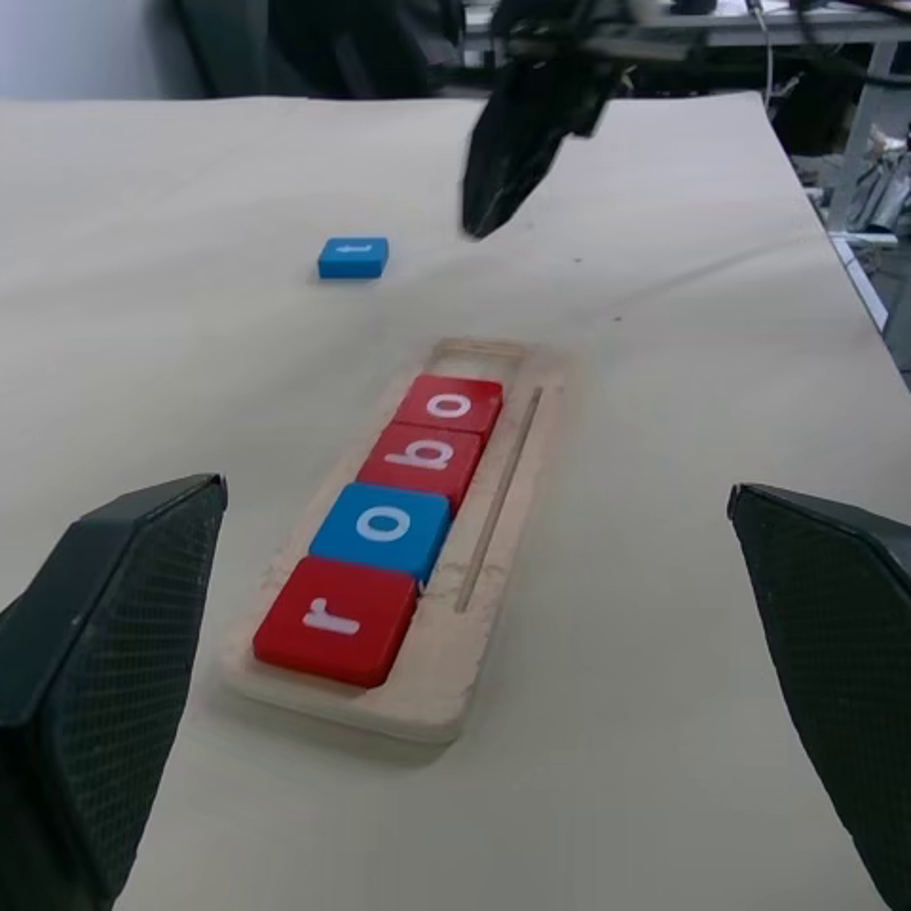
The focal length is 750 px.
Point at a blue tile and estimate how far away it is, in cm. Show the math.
Pixel: (378, 526)
Endpoints: (329, 514), (440, 540)
Size in pixels = sqrt((440 - 329)^2 + (540 - 514)^2) = 114 px
Physical size ≈ 2.9 cm
Distance = focal length * physical size / size in pixels = 750 * 2.9 / 114 = 19.1 cm
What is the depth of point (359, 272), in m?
0.33
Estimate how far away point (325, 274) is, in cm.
33.4
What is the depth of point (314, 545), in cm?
17.8
